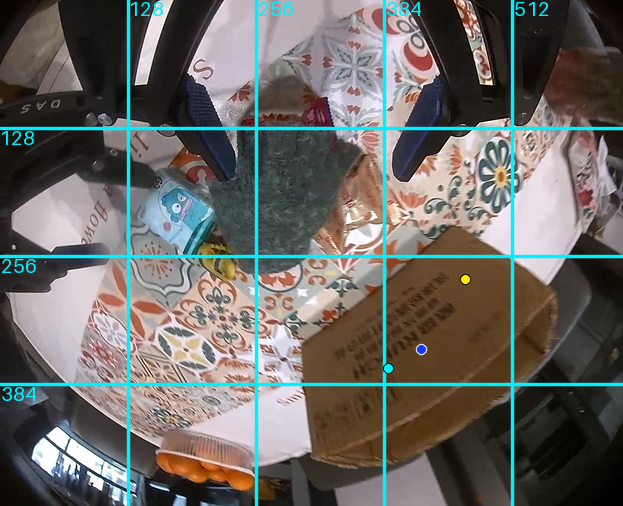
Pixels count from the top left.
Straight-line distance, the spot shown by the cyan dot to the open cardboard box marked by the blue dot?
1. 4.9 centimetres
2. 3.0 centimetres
2.
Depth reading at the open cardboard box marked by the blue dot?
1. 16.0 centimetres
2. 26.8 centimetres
1.
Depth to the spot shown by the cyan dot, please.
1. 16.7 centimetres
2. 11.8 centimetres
1.
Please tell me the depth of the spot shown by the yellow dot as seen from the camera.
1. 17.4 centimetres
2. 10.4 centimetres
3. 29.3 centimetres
1.
